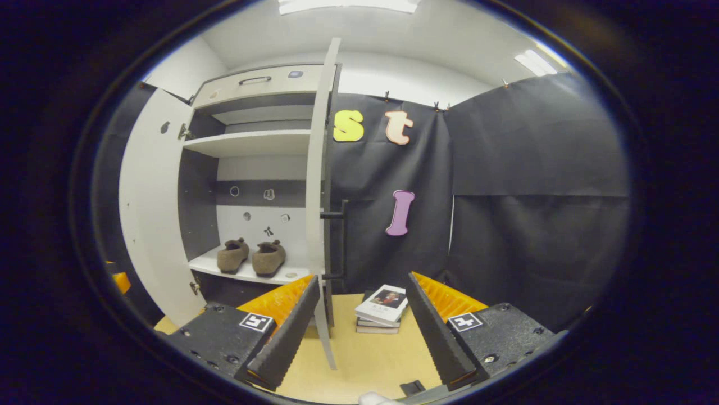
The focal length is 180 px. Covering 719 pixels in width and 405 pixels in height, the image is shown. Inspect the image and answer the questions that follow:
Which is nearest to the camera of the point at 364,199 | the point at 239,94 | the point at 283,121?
the point at 239,94

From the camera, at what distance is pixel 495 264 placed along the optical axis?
0.72m

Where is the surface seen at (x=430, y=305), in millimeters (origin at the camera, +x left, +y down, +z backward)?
(-43, 69, -90)

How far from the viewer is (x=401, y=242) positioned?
3.447 ft

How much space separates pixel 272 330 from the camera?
0.06 m

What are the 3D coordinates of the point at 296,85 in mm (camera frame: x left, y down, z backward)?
(189, -405, -385)

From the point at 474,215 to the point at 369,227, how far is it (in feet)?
2.07

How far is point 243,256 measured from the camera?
49.3 centimetres

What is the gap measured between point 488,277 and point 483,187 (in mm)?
583

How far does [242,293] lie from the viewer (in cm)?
54.6

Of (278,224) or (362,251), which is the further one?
(362,251)

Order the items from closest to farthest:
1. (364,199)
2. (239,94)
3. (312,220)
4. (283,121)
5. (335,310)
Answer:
(312,220), (239,94), (283,121), (335,310), (364,199)

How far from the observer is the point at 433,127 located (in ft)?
3.46

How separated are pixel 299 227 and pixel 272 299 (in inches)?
25.27

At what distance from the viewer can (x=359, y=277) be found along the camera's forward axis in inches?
40.10

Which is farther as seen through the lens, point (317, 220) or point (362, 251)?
point (362, 251)

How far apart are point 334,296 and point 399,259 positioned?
0.47m

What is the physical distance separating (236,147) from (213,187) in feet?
0.90

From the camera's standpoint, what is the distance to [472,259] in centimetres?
88.6

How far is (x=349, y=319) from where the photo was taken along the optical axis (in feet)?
2.15

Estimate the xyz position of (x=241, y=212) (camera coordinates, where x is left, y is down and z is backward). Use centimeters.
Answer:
(50.8, 2.6, -64.8)

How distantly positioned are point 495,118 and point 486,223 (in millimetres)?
679
